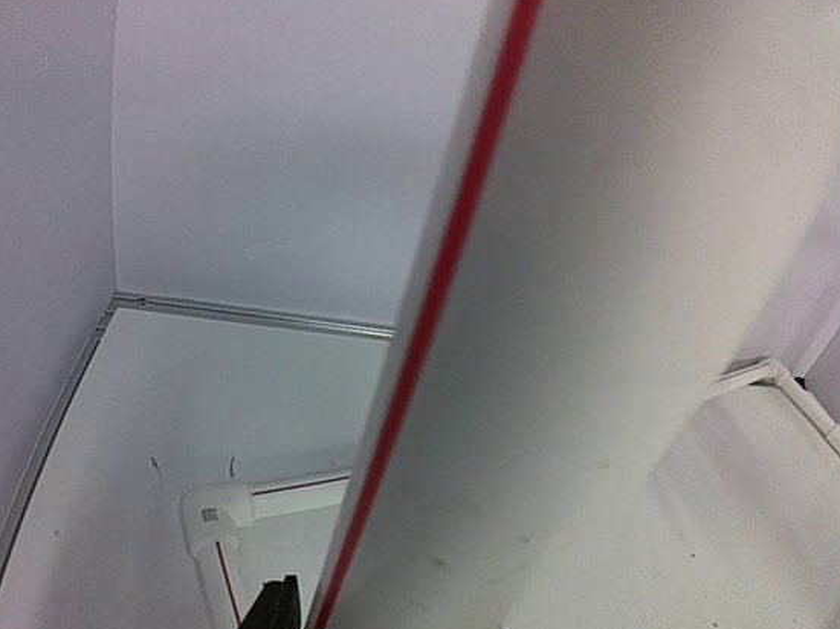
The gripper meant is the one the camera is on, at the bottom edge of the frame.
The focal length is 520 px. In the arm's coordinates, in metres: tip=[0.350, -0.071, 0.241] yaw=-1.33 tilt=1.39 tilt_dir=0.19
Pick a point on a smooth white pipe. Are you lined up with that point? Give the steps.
Smooth white pipe: pixel (645, 205)
Where the gripper would land if lowered straight down: (378, 599)
Offset right in the image: about 0.000 m
Offset up in the image: about -0.008 m (as if seen from straight overhead; perspective puts the point's pixel above the landing spot)
Image right, in the arm's axes = (cos(yaw), sin(yaw)) = (cos(-1.33), sin(-1.33)) = (0.238, -0.971)
Image up, in the arm's axes = (-sin(yaw), cos(yaw)) = (0.971, 0.238)
Move = offset right * image right + offset up * image up = 0.000 * (0.238, -0.971) + (-0.008) * (0.971, 0.238) = (-0.008, -0.002) m
Target = tip + move = (0.350, -0.071) + (-0.008, -0.002) = (0.342, -0.073) m
Length of the move = sqrt((-0.008)^2 + (-0.002)^2) = 0.008 m
Lined up (within 0.02 m)? 0.008 < 0.02, so yes
